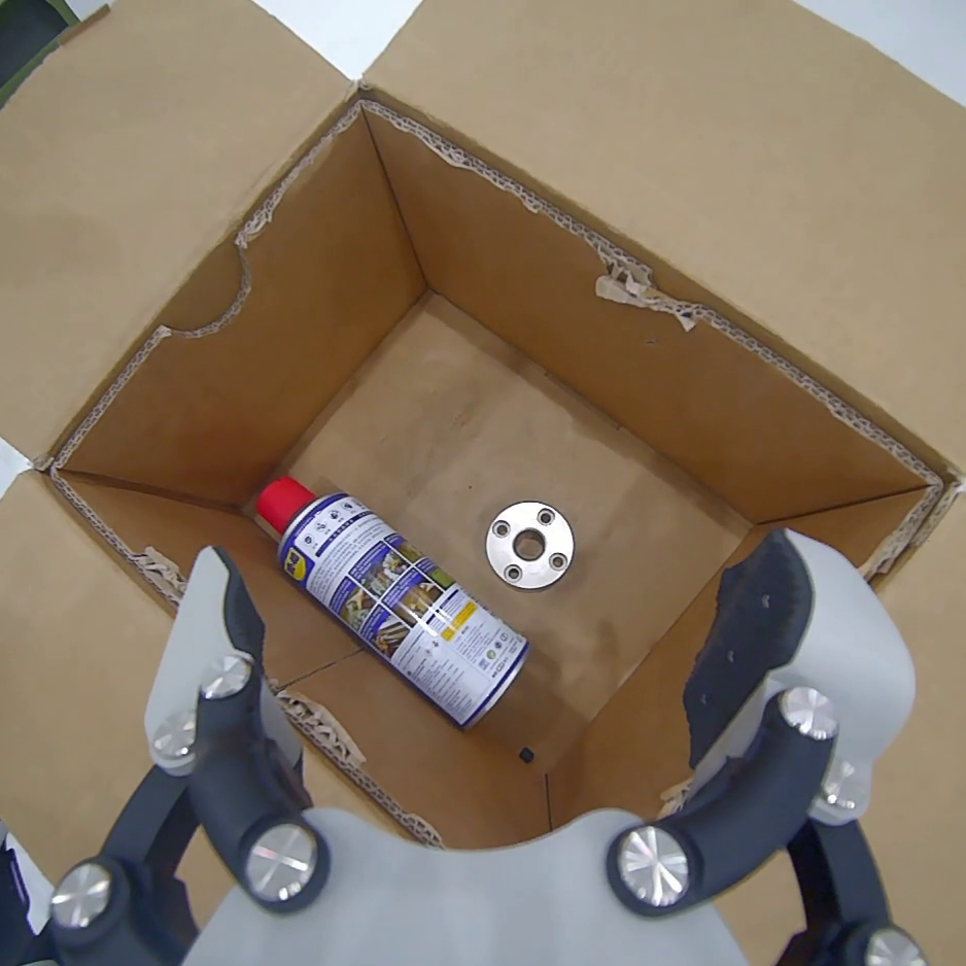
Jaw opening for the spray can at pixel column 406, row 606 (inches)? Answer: 2.3
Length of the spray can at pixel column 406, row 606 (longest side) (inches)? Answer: 7.5
